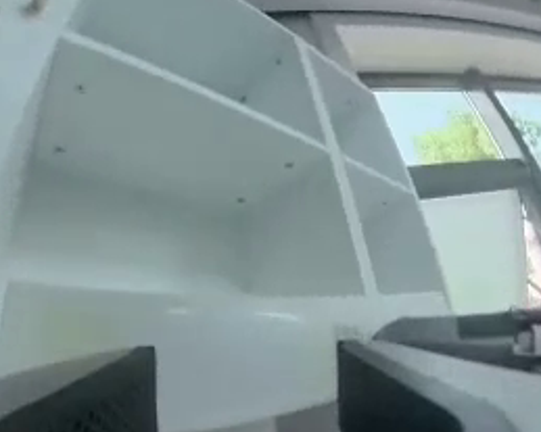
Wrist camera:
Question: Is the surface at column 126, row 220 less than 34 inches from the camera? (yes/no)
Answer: yes

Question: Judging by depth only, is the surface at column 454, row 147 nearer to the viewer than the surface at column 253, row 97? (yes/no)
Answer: no

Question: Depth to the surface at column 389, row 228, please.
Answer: about 26.5 inches

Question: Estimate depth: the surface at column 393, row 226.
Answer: about 26.2 inches

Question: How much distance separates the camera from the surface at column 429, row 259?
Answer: about 23.4 inches

